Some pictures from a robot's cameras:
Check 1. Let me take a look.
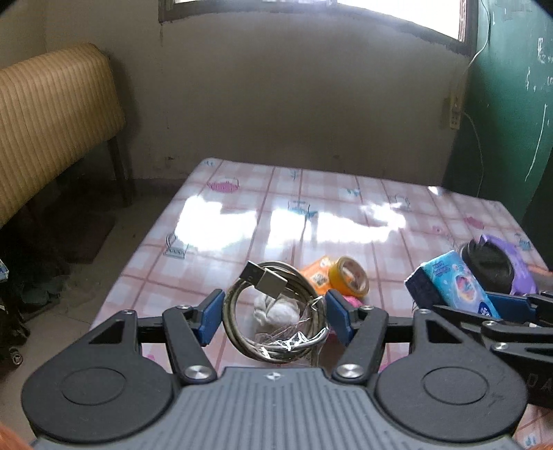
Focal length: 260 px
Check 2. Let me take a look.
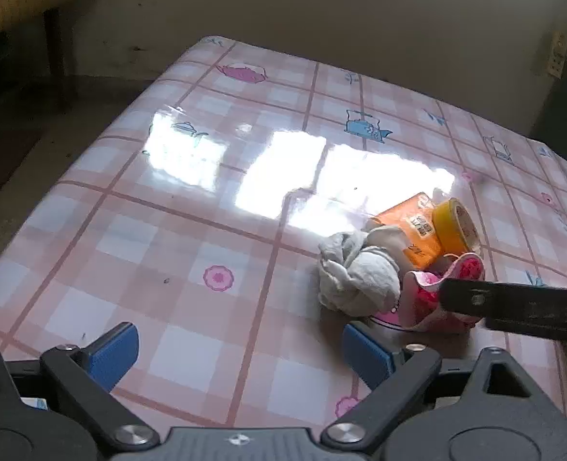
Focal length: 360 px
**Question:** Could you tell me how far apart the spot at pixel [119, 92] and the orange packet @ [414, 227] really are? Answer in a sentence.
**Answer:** Going straight from the spot at pixel [119, 92] to the orange packet @ [414, 227] covers 46.4 in.

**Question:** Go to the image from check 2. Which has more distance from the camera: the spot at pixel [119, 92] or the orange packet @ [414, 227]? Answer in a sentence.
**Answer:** Given the orange packet @ [414, 227] and the spot at pixel [119, 92], the farther one from the lens is the spot at pixel [119, 92].

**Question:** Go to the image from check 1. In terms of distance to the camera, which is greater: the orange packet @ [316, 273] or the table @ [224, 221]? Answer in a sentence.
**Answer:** For the orange packet @ [316, 273] versus the table @ [224, 221], the deeper object is the table.

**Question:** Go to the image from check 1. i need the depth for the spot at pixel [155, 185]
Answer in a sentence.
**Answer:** The spot at pixel [155, 185] appears at a camera distance of 49.1 in.

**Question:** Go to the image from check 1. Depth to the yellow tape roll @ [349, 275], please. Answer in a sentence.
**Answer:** The distance from the camera to the yellow tape roll @ [349, 275] is 13.4 in.

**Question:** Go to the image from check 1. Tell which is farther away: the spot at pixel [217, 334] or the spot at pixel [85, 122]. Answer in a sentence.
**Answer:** Depth comparison of the spot at pixel [217, 334] and the spot at pixel [85, 122]: the farther is the spot at pixel [85, 122].

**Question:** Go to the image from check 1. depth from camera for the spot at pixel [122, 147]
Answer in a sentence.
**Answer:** The z-distance from the camera to the spot at pixel [122, 147] is 43.6 in.

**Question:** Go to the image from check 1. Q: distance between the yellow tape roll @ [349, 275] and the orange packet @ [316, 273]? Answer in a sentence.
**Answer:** The yellow tape roll @ [349, 275] and the orange packet @ [316, 273] sit about 2.0 in from each other.

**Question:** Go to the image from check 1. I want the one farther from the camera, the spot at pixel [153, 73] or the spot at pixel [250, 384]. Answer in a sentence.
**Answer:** Ranking the spot at pixel [153, 73] and the spot at pixel [250, 384] by depth, the farther comes out as the spot at pixel [153, 73].

